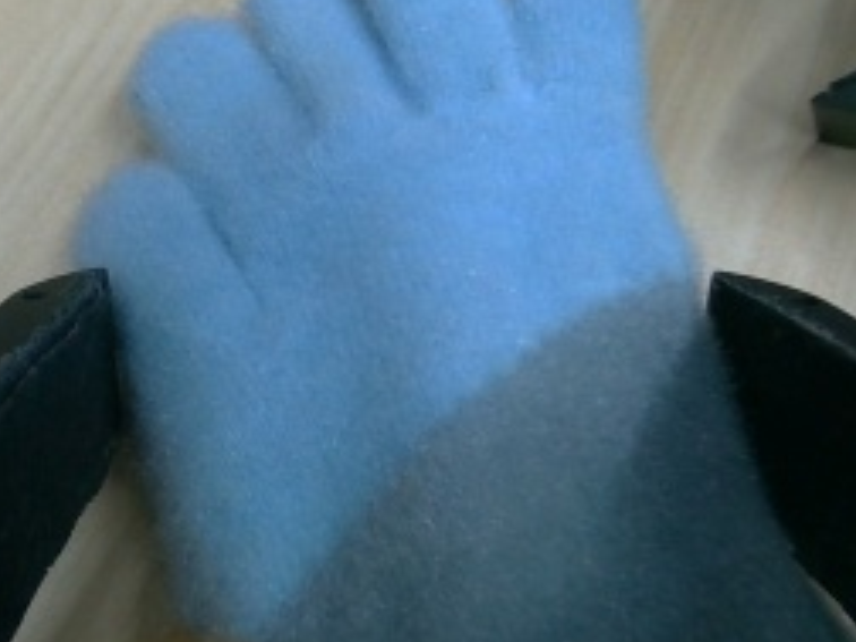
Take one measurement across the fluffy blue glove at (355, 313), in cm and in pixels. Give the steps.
Actual size ≈ 6.7 cm
Opposite edges: (133, 380), (673, 219)
Size in pixels = sqrt((673 - 133)^2 + (380 - 219)^2) = 563 px
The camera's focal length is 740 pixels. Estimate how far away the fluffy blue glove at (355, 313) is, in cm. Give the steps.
Distance from the camera = focal length * actual size / size in pixels = 740 * 6.7 / 563 = 8.8 cm
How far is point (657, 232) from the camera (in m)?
0.086
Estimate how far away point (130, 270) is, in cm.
9.1
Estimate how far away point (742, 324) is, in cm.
8.3
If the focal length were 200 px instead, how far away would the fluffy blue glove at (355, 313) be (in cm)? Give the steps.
Distance from the camera = focal length * actual size / size in pixels = 200 * 6.7 / 563 = 2.4 cm
